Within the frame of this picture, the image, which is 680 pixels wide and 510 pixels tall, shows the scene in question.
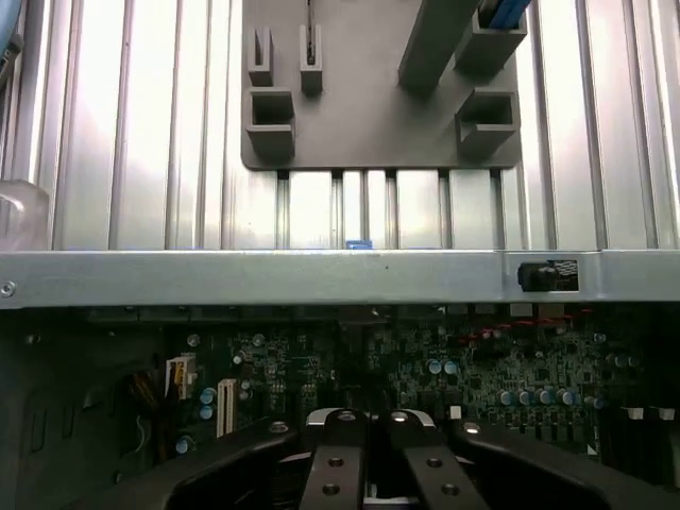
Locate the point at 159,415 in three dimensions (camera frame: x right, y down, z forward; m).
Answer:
(-0.089, 0.077, 0.206)

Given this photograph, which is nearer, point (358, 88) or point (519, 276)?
point (519, 276)

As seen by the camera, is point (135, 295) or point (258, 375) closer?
point (135, 295)

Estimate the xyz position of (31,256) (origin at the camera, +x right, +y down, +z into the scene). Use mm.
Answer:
(-93, -1, 126)

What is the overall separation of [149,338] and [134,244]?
84mm

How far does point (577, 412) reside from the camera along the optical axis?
0.273 meters

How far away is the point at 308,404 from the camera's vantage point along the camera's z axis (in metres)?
0.267

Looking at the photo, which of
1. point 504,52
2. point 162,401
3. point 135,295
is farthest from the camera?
point 504,52

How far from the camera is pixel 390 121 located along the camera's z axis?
314 mm

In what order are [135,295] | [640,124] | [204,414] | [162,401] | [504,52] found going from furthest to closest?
[640,124]
[504,52]
[204,414]
[162,401]
[135,295]

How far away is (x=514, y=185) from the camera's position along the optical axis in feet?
1.037

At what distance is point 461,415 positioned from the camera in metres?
0.262

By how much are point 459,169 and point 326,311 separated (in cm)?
20.6

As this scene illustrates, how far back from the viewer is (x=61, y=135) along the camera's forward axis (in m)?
0.303

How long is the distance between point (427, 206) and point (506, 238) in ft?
0.205

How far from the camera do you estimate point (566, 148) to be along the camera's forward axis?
0.321m

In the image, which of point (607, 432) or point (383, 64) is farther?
point (383, 64)

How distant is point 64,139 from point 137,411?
0.216 metres

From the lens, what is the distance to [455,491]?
0.248 ft

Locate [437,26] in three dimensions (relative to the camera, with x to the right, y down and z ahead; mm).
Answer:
(58, -139, 247)

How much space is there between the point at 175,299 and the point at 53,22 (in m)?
0.315

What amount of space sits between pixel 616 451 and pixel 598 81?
0.275 meters

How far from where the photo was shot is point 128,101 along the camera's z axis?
0.310 meters
